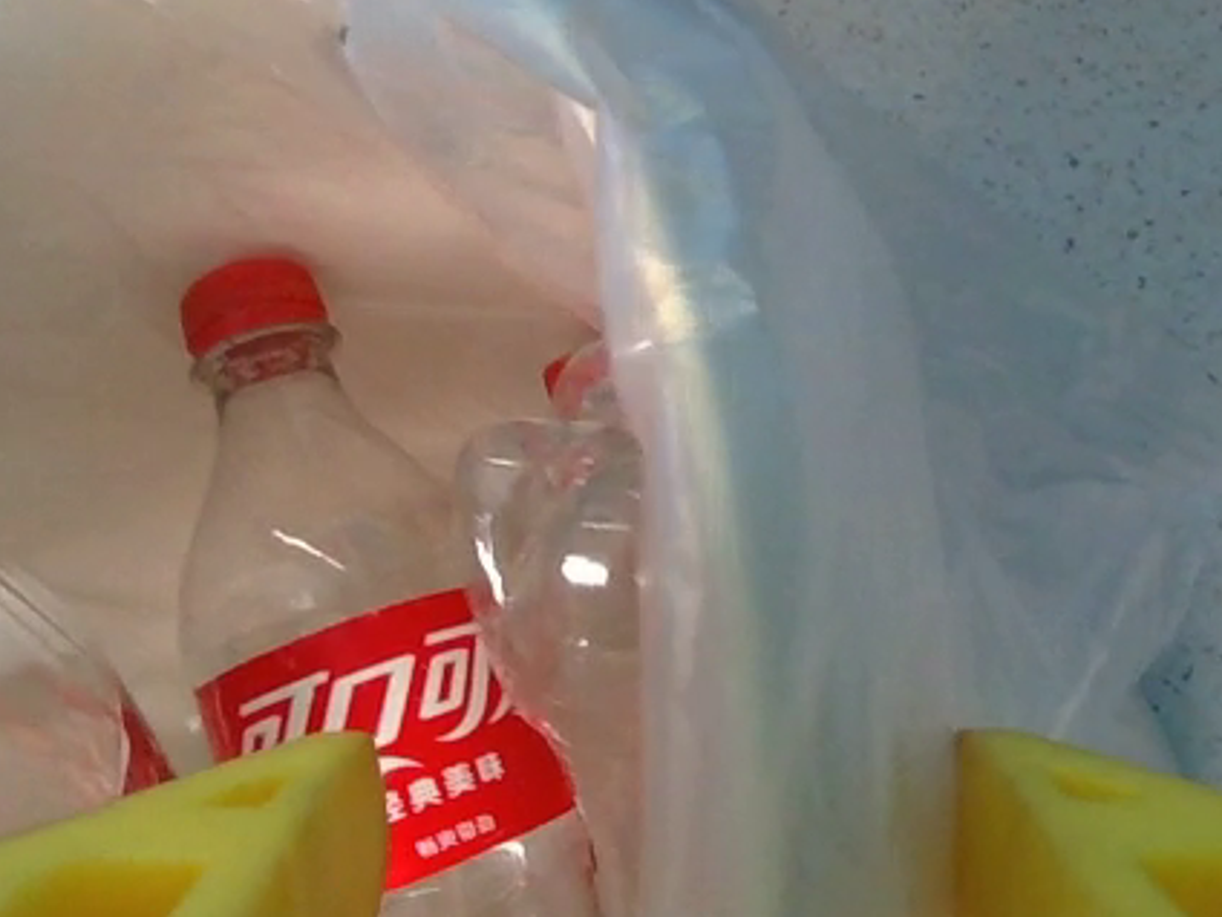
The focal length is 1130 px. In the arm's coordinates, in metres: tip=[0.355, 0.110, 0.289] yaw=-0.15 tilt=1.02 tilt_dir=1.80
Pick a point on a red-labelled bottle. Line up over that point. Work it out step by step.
Red-labelled bottle: pixel (338, 647)
Going straight down, the gripper lands at: (1193, 876)
Offset right in the picture ≈ -0.108 m
Offset up in the picture ≈ 0.036 m
Picture right, in the arm's axes = (cos(yaw), sin(yaw)) = (cos(-0.15), sin(-0.15)) = (0.989, -0.149)
Picture up, in the arm's axes = (-sin(yaw), cos(yaw)) = (0.149, 0.989)
Move = offset right × picture right + offset up × picture up = -0.108 × (0.989, -0.149) + 0.036 × (0.149, 0.989) = (-0.101, 0.052) m
Goal = tip + move = (0.355, 0.110) + (-0.101, 0.052) = (0.254, 0.162) m
Distance to move = √((-0.101)² + 0.052²) = 0.114 m
Already lined up (within 0.02 m)? 0.114 ≥ 0.02, so no
